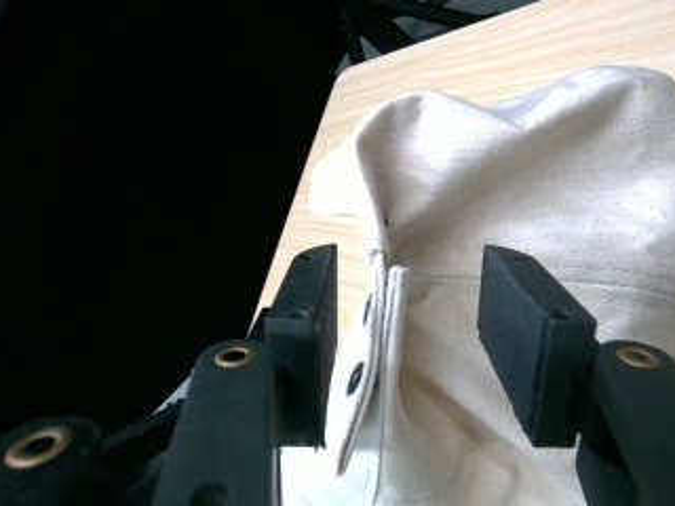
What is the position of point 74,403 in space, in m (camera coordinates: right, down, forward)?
(-0.572, 0.330, 1.041)

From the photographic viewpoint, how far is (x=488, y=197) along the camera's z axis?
14.9cm

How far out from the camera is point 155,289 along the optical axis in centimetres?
114.9

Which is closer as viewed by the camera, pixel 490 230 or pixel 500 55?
pixel 490 230

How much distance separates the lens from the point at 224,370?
71mm

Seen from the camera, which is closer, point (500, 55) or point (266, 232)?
point (500, 55)

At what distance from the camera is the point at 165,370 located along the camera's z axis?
3.824ft

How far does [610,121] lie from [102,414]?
1.194 meters

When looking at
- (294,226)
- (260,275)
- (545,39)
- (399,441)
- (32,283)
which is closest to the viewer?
(399,441)

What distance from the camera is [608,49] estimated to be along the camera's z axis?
0.358 m

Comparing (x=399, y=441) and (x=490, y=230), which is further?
(x=490, y=230)

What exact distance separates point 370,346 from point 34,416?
3.741ft

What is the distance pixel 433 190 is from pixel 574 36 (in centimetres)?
34.8

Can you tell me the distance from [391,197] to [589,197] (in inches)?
2.63

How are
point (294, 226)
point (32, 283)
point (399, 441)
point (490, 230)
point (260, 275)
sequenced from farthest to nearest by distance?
point (260, 275) → point (32, 283) → point (294, 226) → point (490, 230) → point (399, 441)

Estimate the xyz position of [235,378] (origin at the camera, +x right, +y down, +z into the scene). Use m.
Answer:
(-0.015, 0.019, 0.069)

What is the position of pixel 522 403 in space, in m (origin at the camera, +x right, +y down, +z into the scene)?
(0.034, 0.028, 0.082)

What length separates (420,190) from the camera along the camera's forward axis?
0.142 meters

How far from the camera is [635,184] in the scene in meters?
0.143

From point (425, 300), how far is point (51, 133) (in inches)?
42.75

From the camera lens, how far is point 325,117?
2.136 feet

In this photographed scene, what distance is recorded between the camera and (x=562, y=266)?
0.143 m

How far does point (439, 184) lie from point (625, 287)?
0.064 m
